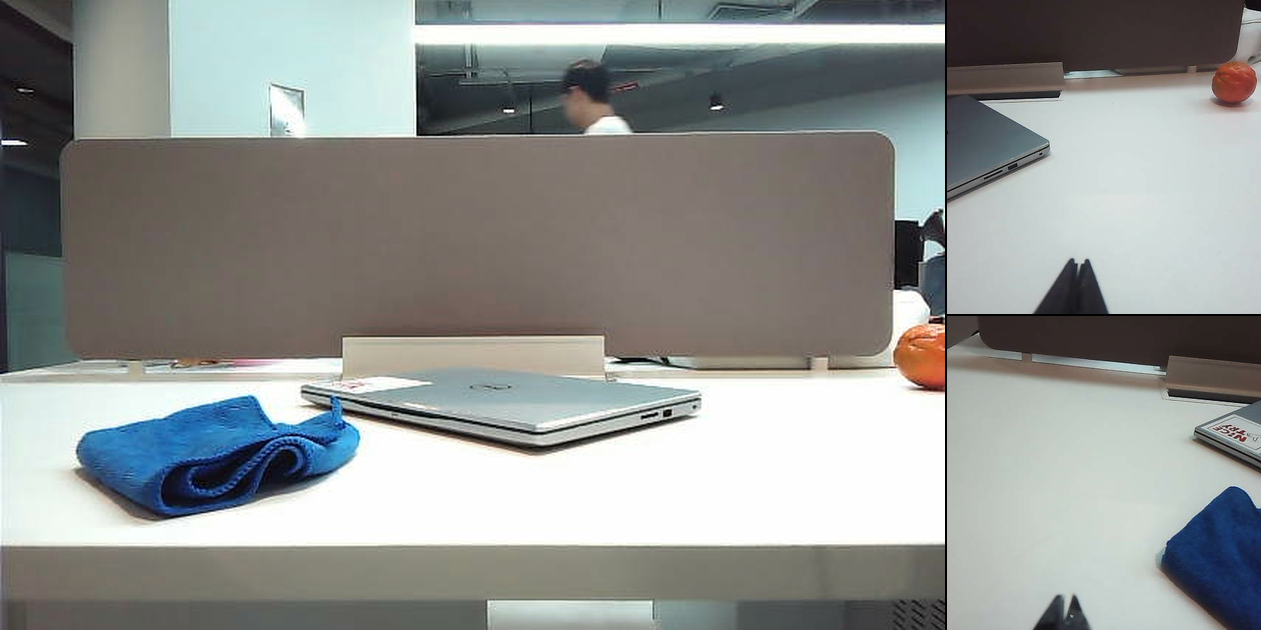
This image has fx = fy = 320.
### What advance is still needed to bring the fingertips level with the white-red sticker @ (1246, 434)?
377 mm

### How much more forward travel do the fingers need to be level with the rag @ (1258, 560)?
138 mm

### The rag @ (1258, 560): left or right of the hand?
Right

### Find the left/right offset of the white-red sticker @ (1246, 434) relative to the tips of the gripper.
Right: 221 mm

